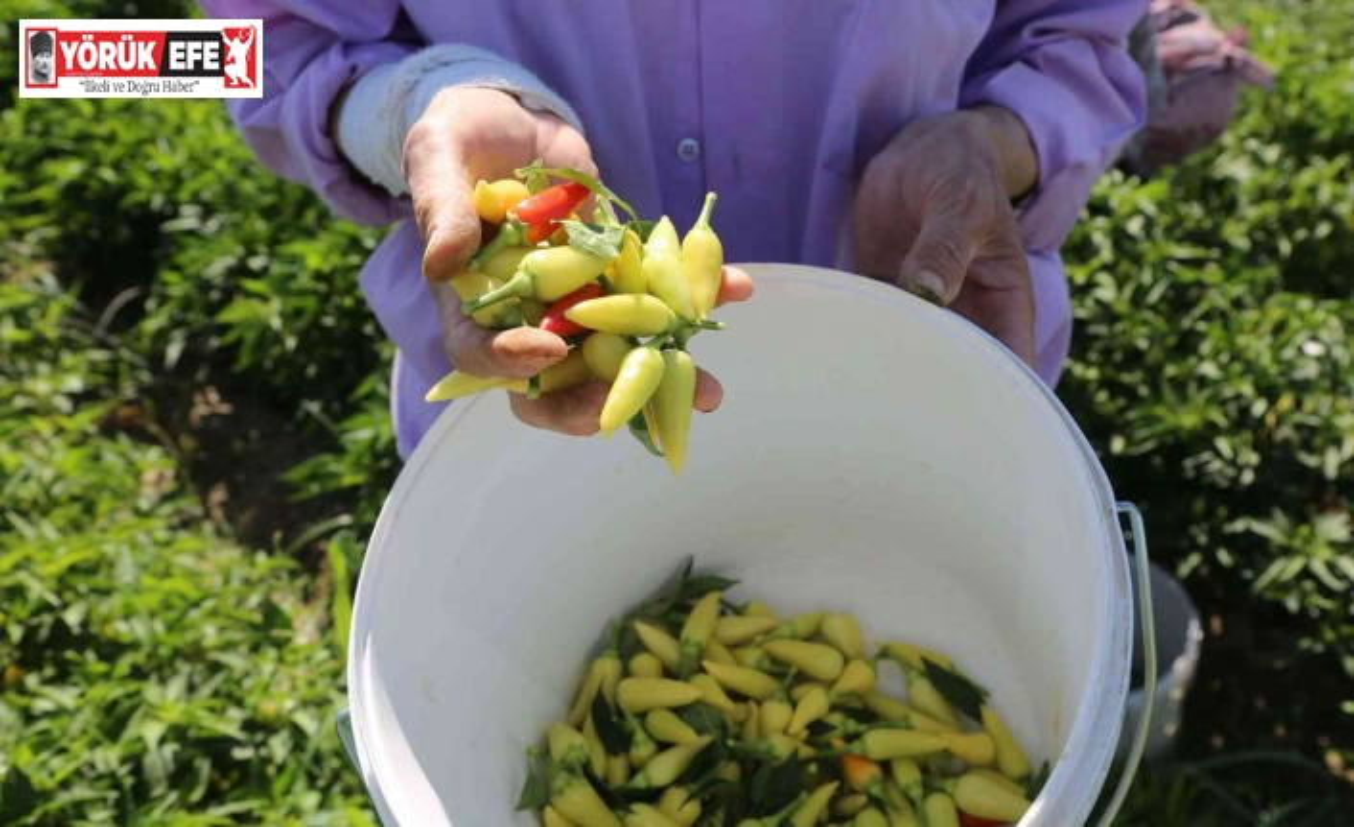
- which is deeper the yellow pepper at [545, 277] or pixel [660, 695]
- Pixel [660, 695]
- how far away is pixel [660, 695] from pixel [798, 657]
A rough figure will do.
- 84mm
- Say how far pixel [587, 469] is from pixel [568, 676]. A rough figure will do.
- 124mm
